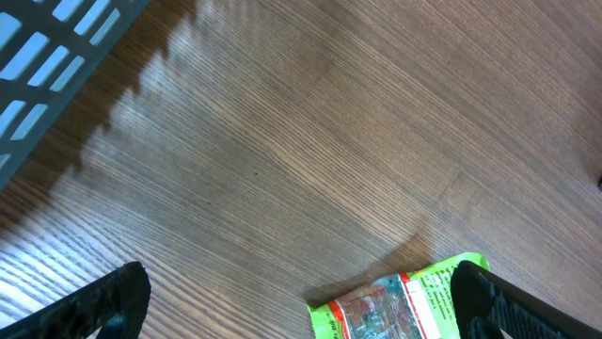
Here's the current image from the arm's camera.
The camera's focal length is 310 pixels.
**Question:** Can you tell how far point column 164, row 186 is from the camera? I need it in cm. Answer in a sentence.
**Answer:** The camera's distance to point column 164, row 186 comes out to 25.1 cm.

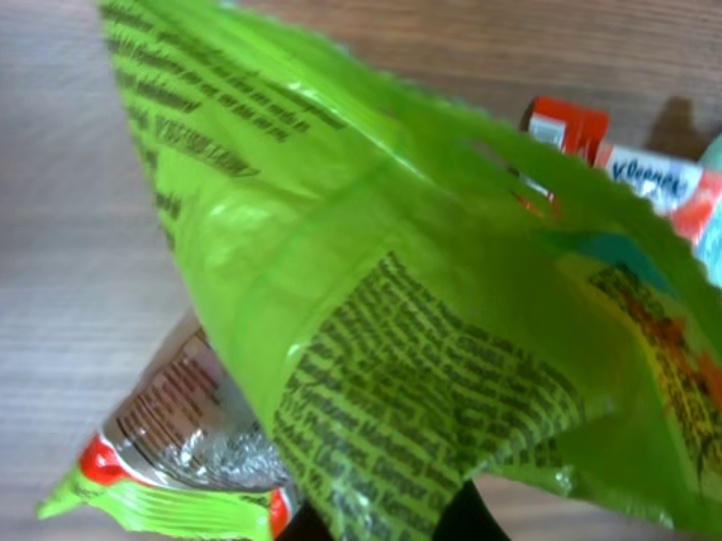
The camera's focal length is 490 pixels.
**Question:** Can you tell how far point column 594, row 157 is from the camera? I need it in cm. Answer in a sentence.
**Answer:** The camera's distance to point column 594, row 157 comes out to 21.1 cm.

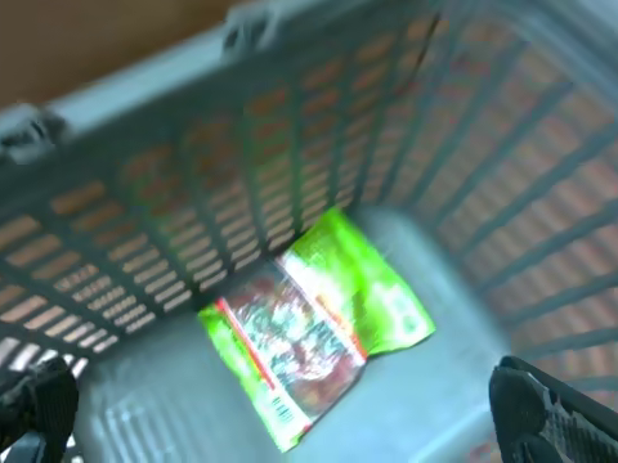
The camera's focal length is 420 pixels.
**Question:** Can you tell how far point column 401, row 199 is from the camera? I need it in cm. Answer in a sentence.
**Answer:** The camera's distance to point column 401, row 199 comes out to 38.2 cm.

